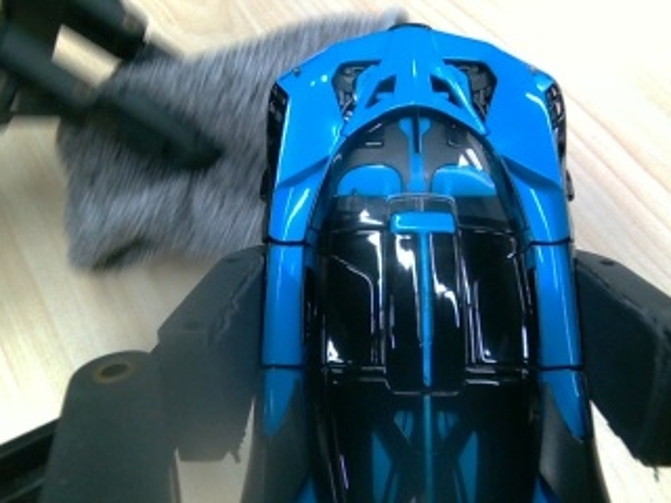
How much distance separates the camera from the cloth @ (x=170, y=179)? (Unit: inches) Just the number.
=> 6.8
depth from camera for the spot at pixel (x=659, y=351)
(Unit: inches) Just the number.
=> 2.4
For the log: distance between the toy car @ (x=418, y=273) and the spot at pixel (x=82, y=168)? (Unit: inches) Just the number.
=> 5.8
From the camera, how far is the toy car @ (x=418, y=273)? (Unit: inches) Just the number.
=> 3.1
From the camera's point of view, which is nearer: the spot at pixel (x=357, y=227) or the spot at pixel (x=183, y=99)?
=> spot at pixel (x=357, y=227)
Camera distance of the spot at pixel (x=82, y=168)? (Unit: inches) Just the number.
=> 6.8
